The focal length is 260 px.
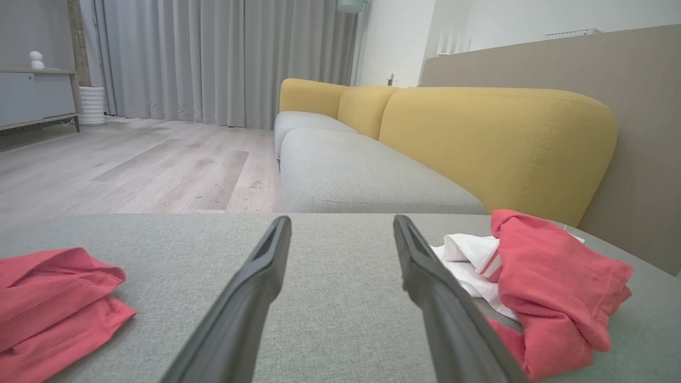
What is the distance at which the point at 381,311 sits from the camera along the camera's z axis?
241 millimetres

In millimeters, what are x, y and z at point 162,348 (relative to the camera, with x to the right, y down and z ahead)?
(-130, 106, 183)

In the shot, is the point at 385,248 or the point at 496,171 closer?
the point at 385,248

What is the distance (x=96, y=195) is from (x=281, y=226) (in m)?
1.525

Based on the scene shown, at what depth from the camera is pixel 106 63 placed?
276.6 centimetres

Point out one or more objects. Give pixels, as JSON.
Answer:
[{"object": "striped garment", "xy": [47, 303]}]

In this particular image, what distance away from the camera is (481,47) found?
1591mm

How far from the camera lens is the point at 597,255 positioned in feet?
0.950

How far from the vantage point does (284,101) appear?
2646 millimetres

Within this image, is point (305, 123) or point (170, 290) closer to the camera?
point (170, 290)

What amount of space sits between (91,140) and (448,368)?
2743 mm

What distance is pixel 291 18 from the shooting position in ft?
10.027

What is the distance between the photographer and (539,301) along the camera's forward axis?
0.214 meters

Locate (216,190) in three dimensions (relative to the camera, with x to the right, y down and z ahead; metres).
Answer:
(-0.661, -0.070, 1.382)

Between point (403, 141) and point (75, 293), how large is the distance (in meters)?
1.345

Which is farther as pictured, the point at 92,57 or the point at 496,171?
the point at 92,57

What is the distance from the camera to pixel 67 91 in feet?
6.366

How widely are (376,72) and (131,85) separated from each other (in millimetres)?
2818
